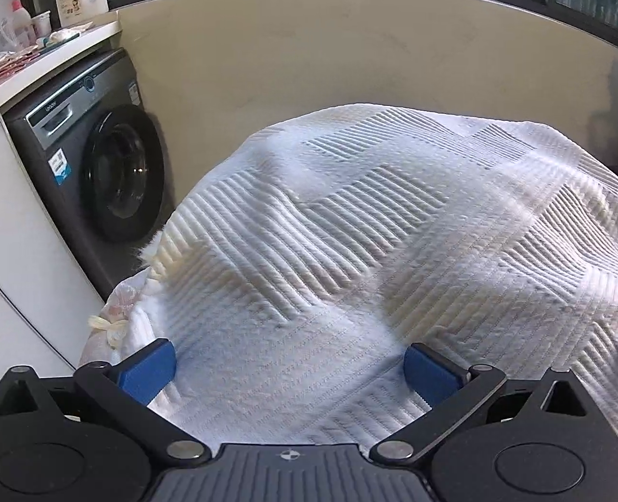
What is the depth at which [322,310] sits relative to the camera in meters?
0.14

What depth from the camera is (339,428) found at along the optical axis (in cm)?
11.3

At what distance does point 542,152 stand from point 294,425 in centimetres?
26.8

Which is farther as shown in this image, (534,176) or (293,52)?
(293,52)

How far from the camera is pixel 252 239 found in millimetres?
170

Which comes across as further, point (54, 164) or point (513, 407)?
point (54, 164)

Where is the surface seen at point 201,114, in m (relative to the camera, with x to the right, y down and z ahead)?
(-0.395, -0.512, 1.233)

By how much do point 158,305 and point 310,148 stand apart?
143mm

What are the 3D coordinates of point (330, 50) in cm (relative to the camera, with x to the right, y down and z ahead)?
(8.1, -66.8, 106.6)

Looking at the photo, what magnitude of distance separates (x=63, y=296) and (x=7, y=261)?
24.6 centimetres

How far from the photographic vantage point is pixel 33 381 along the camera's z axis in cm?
6.9

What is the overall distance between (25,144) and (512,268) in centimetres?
95.3

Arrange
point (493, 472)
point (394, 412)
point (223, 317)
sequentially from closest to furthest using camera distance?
point (493, 472), point (394, 412), point (223, 317)

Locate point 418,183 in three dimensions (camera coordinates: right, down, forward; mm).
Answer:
(62, -38, 195)

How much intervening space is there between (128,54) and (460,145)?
1.26 meters

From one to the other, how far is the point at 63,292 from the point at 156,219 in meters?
0.55

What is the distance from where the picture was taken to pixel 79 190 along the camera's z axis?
33.19 inches

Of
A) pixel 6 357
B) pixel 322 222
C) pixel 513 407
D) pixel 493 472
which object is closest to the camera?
pixel 493 472

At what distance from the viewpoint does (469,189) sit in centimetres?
18.9

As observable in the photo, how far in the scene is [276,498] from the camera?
0.156 feet

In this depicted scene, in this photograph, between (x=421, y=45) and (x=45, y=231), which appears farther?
(x=421, y=45)

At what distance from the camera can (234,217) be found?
183 millimetres

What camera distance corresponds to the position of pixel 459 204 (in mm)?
180
